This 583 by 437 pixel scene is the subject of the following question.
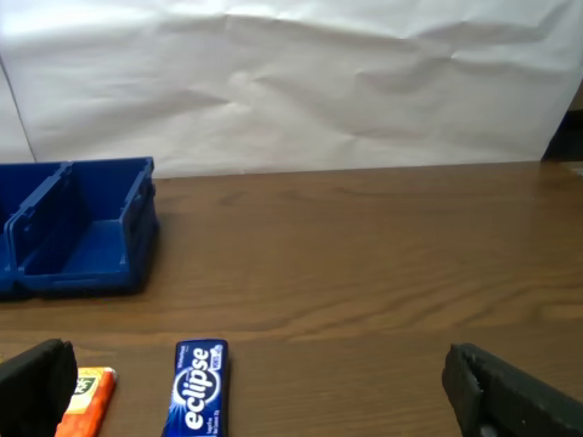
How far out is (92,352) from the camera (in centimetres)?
30.9

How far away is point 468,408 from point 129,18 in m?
0.552

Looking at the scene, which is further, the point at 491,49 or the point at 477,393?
the point at 491,49

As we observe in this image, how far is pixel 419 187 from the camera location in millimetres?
594

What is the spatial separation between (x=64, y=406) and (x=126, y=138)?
53.8 cm

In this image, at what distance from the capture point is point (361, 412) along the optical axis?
0.273m

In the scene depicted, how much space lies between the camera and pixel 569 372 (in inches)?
12.22

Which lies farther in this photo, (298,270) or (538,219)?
(538,219)

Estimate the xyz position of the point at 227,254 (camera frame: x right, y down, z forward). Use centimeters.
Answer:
(-7.1, 4.0, 43.6)

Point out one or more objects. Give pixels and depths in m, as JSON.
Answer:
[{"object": "blue pack", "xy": [196, 387], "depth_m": 0.257}, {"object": "white sheet", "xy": [278, 84], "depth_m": 0.563}]

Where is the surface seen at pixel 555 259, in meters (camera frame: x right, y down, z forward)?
(0.281, 0.044, 0.441)

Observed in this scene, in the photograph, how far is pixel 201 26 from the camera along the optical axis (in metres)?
0.507

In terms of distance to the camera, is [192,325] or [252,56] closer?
[192,325]

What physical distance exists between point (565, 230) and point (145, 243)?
0.488 metres

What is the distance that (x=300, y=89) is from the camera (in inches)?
22.49

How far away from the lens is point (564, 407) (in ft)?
0.228

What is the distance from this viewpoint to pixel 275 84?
1.844ft

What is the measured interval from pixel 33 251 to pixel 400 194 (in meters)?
0.454
